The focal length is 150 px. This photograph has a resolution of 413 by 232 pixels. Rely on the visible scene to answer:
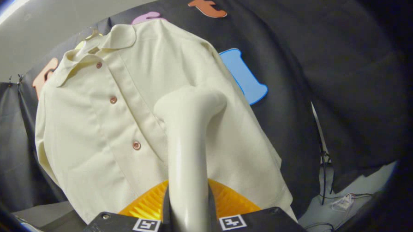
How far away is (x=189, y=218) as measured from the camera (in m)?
0.086

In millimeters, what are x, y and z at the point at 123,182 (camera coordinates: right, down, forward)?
(-127, 121, 188)

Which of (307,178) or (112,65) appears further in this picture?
(307,178)

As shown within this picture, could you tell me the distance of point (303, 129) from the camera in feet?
2.043

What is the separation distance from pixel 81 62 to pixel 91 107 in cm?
12.9

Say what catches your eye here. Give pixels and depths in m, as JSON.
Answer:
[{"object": "upright white steamer", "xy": [186, 166], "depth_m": 0.115}]

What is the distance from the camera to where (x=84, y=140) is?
19.1cm

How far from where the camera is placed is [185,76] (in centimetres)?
25.1

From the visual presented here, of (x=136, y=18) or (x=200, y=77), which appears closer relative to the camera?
(x=200, y=77)

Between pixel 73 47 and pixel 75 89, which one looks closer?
pixel 75 89

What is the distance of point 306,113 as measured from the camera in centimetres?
64.2

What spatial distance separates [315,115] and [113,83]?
0.873 meters

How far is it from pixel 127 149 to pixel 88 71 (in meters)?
0.201

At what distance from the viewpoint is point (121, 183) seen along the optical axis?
0.616 feet

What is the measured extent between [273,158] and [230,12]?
0.987 meters

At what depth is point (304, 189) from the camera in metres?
0.604

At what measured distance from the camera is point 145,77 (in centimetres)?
24.0

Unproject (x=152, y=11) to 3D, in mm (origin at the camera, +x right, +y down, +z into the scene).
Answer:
(-304, -745, 673)
